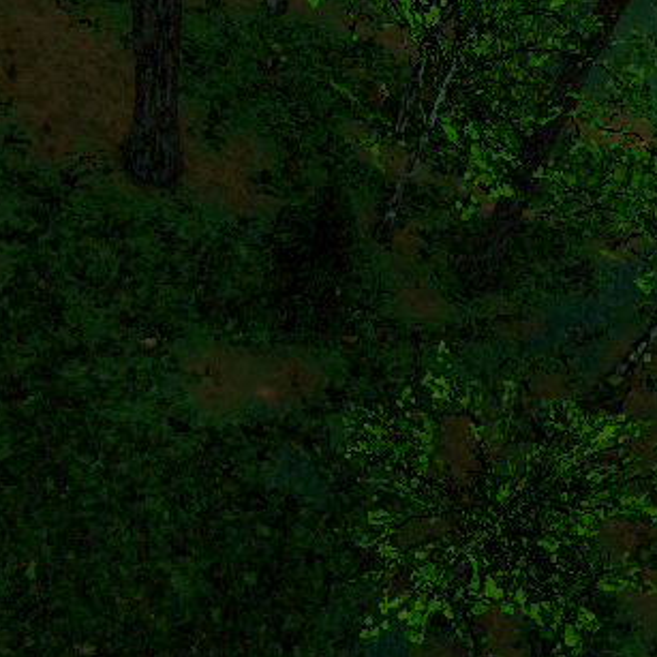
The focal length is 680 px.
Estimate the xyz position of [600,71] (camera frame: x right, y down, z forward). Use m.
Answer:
(9.10, -8.31, 23.25)

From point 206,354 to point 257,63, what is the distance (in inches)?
352

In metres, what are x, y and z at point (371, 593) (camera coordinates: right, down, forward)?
(0.72, 4.52, 11.13)

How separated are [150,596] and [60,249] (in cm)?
677

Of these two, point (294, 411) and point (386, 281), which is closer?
point (294, 411)

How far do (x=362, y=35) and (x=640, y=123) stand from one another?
9.44 metres

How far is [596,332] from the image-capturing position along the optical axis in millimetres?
16069

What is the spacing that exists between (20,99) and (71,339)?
5710 mm

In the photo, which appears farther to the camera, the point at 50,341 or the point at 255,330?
the point at 255,330

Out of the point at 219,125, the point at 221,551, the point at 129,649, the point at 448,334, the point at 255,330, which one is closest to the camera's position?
the point at 129,649

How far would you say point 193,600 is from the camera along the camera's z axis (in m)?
10.8

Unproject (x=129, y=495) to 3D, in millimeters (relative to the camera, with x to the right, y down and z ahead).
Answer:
(-3153, 2812, 11695)

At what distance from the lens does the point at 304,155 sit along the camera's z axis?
58.6ft

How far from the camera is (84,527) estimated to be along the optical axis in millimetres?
11253

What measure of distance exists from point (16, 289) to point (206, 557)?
231 inches

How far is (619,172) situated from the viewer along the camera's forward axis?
12.0 metres

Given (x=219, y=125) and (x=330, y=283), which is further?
(x=219, y=125)

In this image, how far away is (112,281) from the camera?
554 inches

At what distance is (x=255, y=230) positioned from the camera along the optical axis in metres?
15.8

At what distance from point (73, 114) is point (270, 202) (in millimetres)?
4127

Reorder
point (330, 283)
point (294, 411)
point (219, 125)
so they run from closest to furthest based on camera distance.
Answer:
1. point (330, 283)
2. point (294, 411)
3. point (219, 125)

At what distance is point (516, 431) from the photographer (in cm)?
1369

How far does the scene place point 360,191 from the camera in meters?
17.8
